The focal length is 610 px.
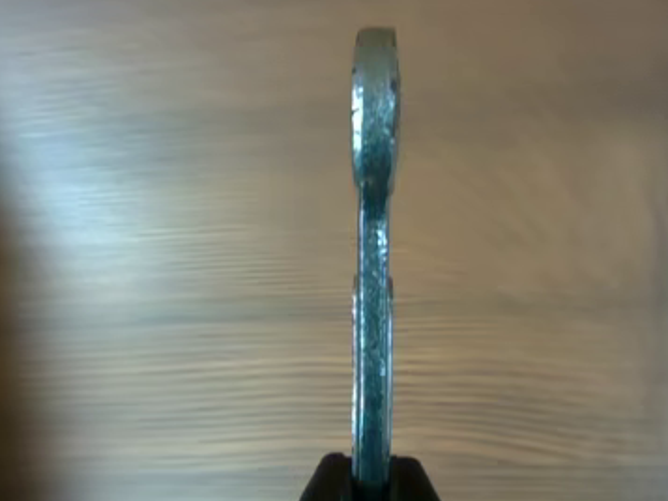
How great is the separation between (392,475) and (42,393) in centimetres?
18.0

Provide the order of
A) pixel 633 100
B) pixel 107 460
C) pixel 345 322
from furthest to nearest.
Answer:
pixel 107 460 > pixel 345 322 > pixel 633 100

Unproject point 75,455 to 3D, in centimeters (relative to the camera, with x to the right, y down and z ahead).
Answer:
(-9.2, 7.4, 22.1)

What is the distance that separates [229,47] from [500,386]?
13.6cm

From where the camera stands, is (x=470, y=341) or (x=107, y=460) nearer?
(x=470, y=341)

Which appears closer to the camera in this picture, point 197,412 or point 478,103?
point 478,103

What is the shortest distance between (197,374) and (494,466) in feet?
0.337

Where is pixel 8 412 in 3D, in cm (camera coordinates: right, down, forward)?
(-11.8, 5.9, 22.5)

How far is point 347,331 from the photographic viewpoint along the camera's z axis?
0.195 meters

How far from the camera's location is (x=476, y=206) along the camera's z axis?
0.183 metres

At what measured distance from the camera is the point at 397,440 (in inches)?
7.69

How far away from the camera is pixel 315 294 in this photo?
19.7cm

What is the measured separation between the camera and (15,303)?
0.722 feet

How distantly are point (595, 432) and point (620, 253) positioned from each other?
0.056 meters

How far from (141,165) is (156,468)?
0.105 meters

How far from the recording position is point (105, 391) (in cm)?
21.6

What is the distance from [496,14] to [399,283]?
8.5 cm

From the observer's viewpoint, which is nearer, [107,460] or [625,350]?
[625,350]

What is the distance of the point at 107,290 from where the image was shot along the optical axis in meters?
0.212

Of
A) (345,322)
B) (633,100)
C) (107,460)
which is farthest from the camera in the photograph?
(107,460)

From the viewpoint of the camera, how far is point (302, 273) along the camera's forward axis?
0.197 meters

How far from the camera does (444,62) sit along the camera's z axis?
0.593 feet

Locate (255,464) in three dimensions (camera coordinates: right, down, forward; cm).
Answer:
(-2.6, 7.3, 20.7)
